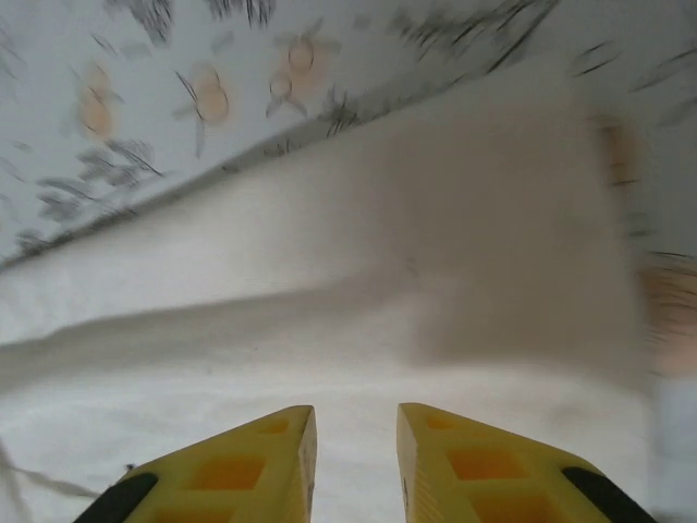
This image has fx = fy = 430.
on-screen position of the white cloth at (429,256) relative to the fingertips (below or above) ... above
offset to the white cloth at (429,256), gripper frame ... 1.8 cm right, 2.8 cm up, 2.7 cm forward
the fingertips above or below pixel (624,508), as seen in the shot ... above
